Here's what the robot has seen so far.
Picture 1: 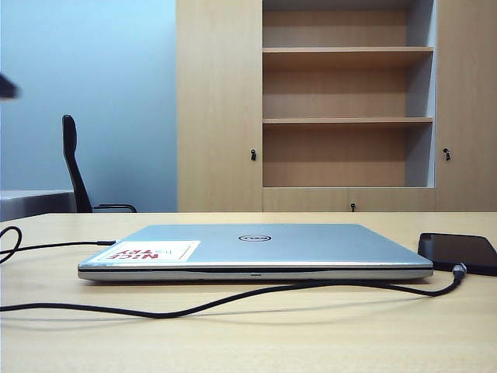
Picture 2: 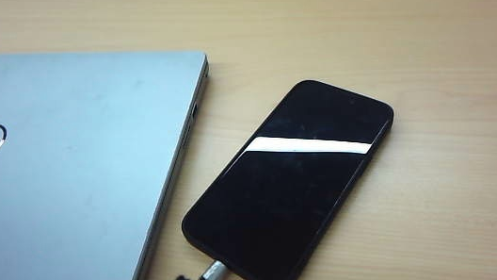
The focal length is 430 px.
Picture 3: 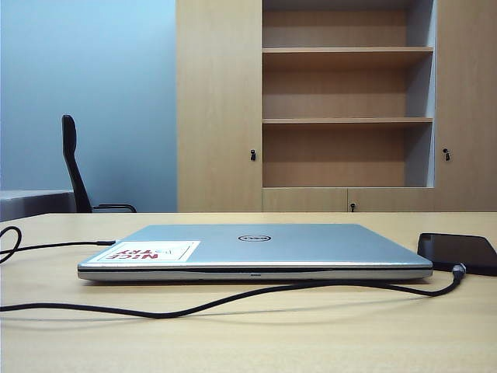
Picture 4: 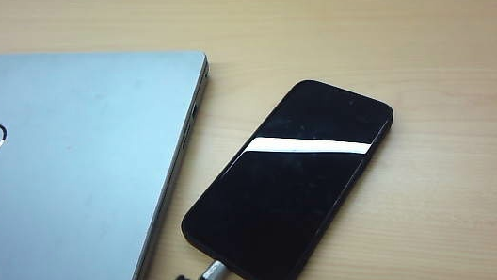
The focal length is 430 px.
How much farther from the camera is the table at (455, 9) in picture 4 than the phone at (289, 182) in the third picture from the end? 125 mm
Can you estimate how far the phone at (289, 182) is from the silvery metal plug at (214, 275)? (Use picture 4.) around 76 mm
